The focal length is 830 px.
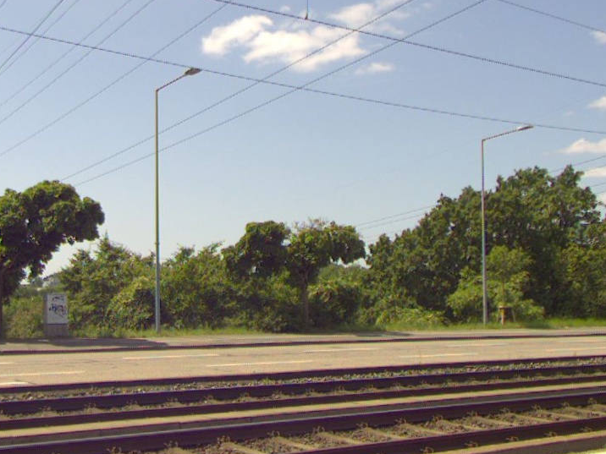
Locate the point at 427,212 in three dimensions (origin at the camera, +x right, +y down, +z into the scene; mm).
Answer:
(6443, -665, 47738)

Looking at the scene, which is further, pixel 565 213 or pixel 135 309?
pixel 565 213

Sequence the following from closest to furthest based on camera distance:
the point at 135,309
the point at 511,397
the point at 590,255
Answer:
the point at 511,397, the point at 135,309, the point at 590,255

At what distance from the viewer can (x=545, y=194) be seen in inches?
2004

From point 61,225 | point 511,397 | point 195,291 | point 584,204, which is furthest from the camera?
point 584,204

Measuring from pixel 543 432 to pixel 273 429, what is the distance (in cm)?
259

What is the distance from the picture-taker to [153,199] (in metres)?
29.0

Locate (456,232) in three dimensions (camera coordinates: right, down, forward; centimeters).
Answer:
(798, 40, 4799)

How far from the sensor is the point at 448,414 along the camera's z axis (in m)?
10.5

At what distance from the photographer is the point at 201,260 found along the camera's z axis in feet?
109

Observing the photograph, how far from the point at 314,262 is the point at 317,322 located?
2423mm

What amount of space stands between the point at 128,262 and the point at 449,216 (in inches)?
812

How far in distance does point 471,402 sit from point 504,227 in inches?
1538

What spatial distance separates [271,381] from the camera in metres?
13.2

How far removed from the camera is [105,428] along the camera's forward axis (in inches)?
312

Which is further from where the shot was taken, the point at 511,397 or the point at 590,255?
the point at 590,255

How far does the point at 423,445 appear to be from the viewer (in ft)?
23.2

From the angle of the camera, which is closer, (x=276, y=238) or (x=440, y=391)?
(x=440, y=391)

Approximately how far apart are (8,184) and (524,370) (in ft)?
54.2

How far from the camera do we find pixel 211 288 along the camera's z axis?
33398 mm

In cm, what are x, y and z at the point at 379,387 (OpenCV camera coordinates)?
(104, 221, 1226)

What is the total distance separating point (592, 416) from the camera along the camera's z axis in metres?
10.6

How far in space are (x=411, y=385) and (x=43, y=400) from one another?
5586 millimetres
